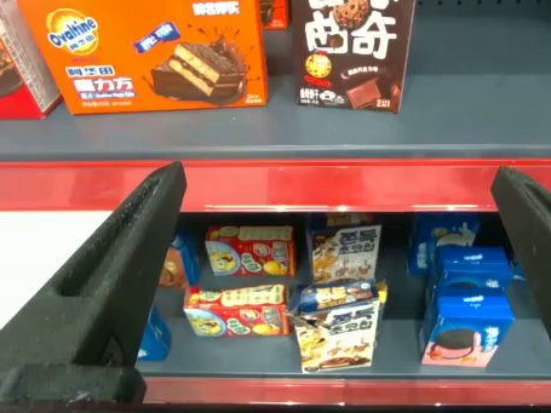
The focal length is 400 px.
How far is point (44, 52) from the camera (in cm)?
31.5
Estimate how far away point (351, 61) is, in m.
0.32
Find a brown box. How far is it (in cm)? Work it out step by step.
Pixel: (351, 12)
Edges: (296, 44), (408, 44)
Apparent span = 408 − 296 = 112 px
Physical span ≈ 8.7 cm
Depth = focal length × physical span ÷ apparent span = 400 × 8.7 ÷ 112 = 31.1 cm
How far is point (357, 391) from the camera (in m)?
0.58
